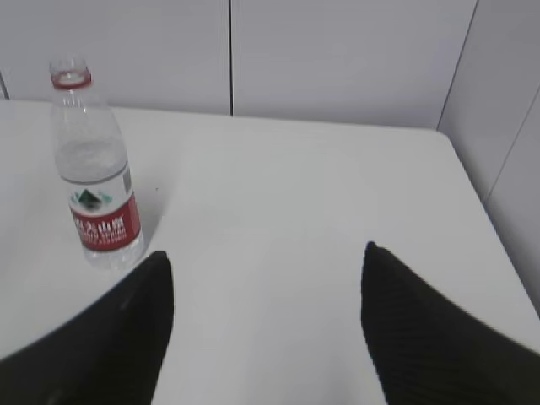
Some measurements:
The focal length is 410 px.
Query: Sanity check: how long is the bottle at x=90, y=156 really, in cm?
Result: 21.7 centimeters
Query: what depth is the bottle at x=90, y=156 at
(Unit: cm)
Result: 36.7 centimeters
